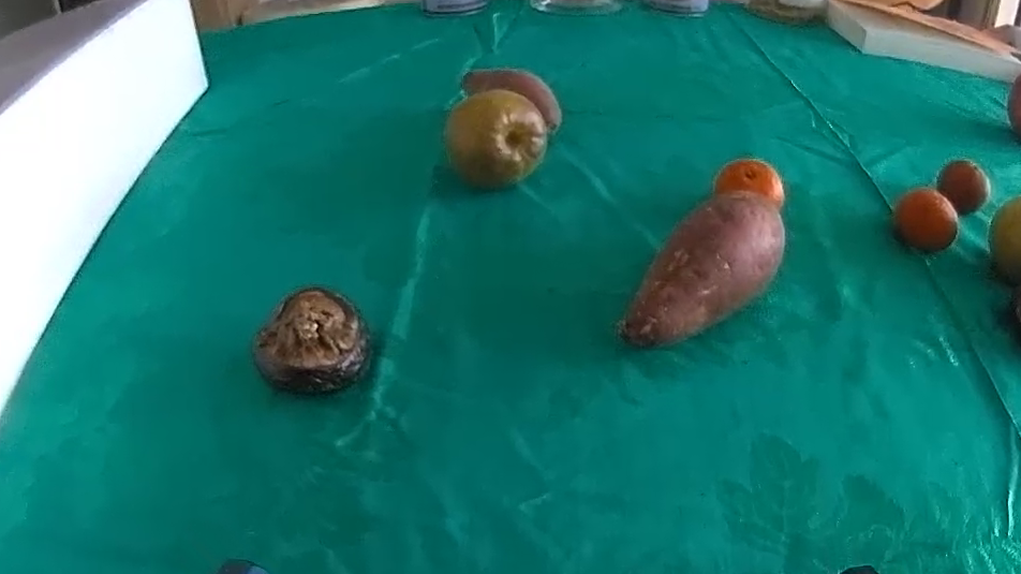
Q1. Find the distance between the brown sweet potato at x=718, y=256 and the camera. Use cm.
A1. 21.8 cm from the camera.

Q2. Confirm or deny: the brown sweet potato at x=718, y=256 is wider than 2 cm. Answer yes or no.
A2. yes

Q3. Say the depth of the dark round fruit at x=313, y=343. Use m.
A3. Its depth is about 0.203 m.

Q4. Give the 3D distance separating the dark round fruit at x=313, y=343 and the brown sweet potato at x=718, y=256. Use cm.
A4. Around 13.7 cm, point to point.

